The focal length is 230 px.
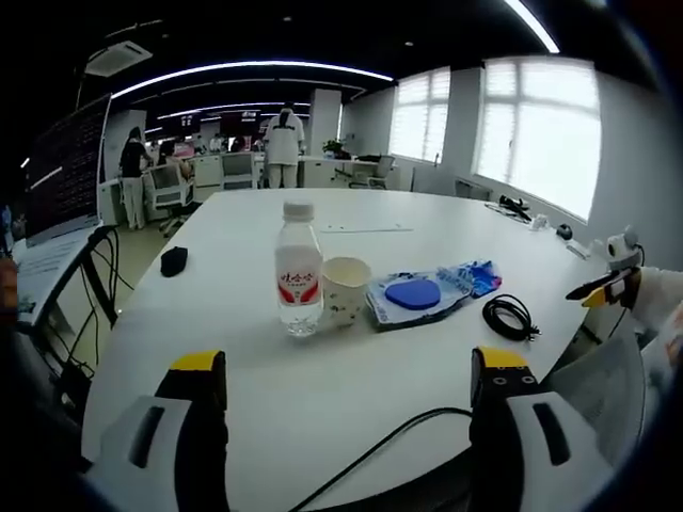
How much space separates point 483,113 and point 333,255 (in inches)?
124.85

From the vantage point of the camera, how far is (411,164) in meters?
3.790

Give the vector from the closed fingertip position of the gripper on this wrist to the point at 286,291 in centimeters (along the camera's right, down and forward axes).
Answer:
(-6.8, -0.8, 12.4)

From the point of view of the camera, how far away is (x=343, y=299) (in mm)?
283

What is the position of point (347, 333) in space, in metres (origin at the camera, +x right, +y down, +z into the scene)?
(-0.002, 0.111, 0.304)

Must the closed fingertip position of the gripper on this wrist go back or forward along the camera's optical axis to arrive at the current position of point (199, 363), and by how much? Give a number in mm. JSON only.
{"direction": "back", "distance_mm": 45}

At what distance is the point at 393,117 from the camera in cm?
425.8

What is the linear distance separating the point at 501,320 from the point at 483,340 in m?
0.052

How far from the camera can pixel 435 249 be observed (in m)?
0.593

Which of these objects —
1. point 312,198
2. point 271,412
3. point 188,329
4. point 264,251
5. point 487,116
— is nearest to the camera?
point 271,412

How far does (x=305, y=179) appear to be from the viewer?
3.146 m

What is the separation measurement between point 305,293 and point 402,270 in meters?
0.275

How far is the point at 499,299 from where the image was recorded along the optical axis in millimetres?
398

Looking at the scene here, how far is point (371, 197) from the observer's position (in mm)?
1068

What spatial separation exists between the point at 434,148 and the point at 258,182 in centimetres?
286.3

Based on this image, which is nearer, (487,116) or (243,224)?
(243,224)

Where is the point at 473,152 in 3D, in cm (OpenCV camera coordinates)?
(170.9, -140.3, 252.2)

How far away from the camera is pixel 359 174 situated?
356.1 cm

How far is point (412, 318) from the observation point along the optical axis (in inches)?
12.78

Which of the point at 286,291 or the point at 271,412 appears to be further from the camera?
the point at 286,291

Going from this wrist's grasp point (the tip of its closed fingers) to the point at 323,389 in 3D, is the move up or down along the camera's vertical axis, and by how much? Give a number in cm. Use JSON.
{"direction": "down", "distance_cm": 10.1}

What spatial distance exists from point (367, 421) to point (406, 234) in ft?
1.841

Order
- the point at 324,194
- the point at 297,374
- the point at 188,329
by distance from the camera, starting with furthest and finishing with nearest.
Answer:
the point at 324,194 → the point at 188,329 → the point at 297,374

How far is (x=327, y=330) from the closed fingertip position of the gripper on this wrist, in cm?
19.1

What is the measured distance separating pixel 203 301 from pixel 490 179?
3043 millimetres

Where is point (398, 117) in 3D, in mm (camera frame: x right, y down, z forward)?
(1076, -2943, 4147)

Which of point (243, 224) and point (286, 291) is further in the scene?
point (243, 224)
